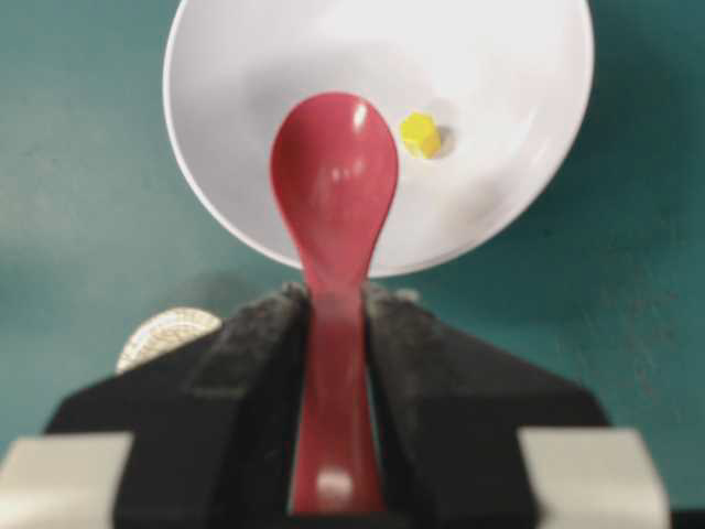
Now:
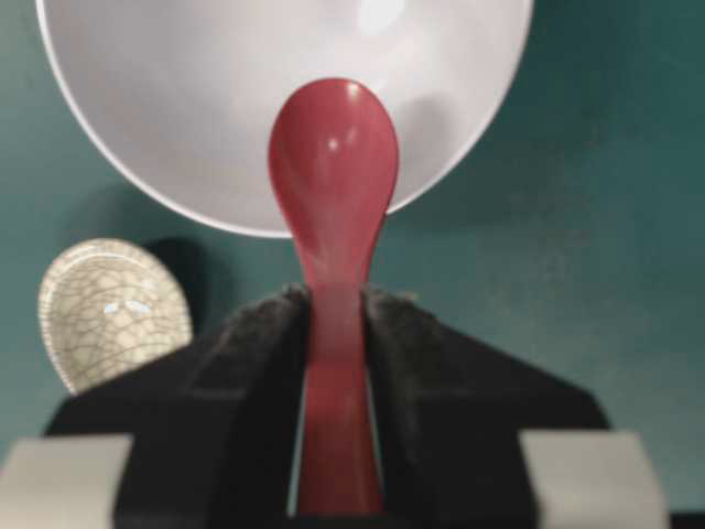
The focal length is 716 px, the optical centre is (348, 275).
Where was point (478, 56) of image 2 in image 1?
[551, 121]
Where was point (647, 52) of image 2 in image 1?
out of view
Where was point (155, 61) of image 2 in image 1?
[259, 144]
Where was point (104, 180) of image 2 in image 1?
[198, 267]
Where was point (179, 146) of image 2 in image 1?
[269, 208]
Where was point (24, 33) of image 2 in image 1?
[153, 141]
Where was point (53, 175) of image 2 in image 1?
[153, 262]
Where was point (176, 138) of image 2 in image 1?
[268, 203]
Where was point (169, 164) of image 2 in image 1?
[257, 217]
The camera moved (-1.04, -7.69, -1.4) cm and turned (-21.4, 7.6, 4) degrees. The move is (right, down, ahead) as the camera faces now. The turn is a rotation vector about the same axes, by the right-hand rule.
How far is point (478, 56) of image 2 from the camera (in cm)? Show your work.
Match in image 1: (551, 121)
Lens distortion: small
With the camera's turn undone = (551, 121) rotated by (21.4, -7.6, -4) degrees = (453, -203)
Disparity in y = -203 - 56 = -259 px
Pixels from centre = -203 - 275 = -478 px
Depth = (focal length * move down - pixels from centre * move ahead) / disparity = (716 * (-7.69) - (-478) * (-1.4)) / (-259) = (-5506.04 - 669.2) / (-259) = -6175.24 / (-259) = 23.8 cm
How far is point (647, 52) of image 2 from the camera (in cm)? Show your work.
Match in image 1: out of view, so can't triangulate
Depth by eye ~ 28.2 cm
